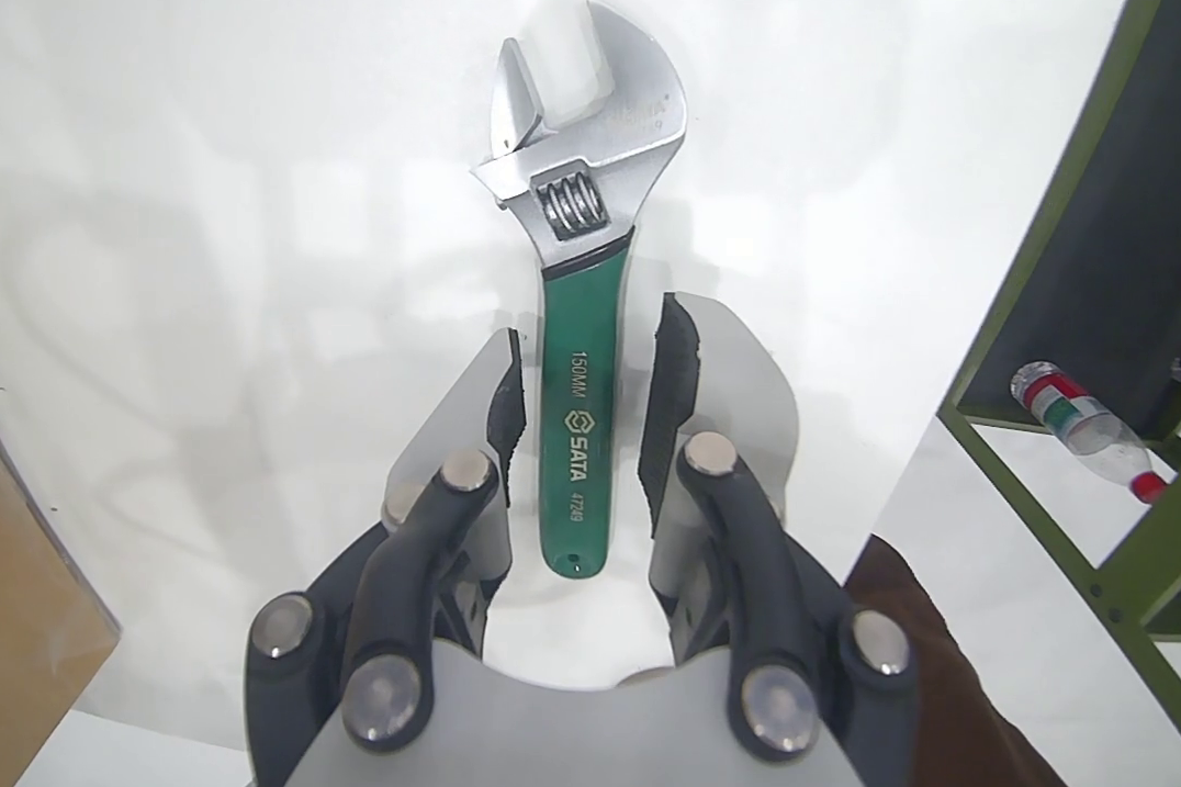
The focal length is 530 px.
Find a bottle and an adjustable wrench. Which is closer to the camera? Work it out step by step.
Bottle: pixel (1080, 430), depth ~ 57.9 cm
Adjustable wrench: pixel (583, 242), depth ~ 10.8 cm
Comparison: 10.8 < 57.9
Closer to the camera: adjustable wrench
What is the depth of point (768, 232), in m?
0.11
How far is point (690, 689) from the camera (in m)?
0.06
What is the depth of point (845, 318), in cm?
12.0
